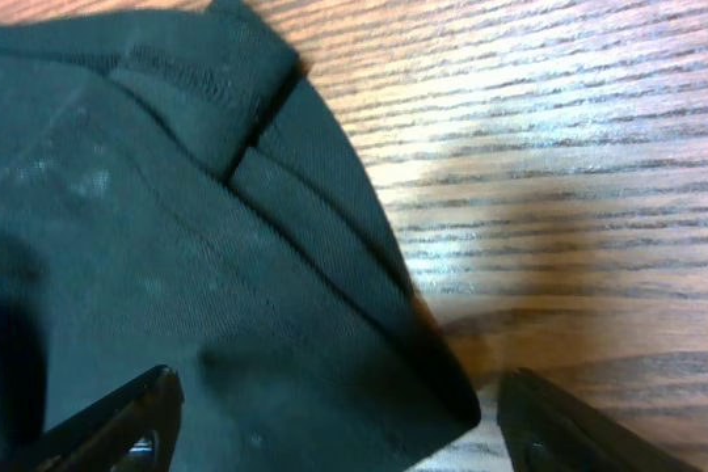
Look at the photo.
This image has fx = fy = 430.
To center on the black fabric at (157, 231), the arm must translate left.
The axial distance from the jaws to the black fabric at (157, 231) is 36 mm.
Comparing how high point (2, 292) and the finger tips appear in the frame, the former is higher.
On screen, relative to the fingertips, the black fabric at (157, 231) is higher.
